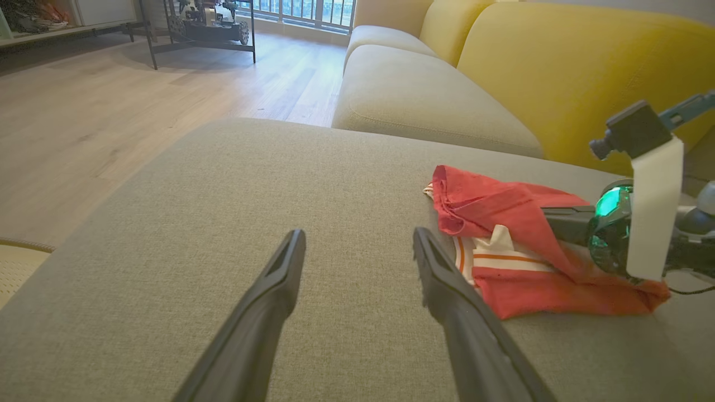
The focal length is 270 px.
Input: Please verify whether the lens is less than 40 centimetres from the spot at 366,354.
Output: Yes.
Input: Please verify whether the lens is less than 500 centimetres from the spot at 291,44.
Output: Yes.
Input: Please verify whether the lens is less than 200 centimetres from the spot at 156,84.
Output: Yes.
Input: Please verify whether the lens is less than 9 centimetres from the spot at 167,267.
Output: No.
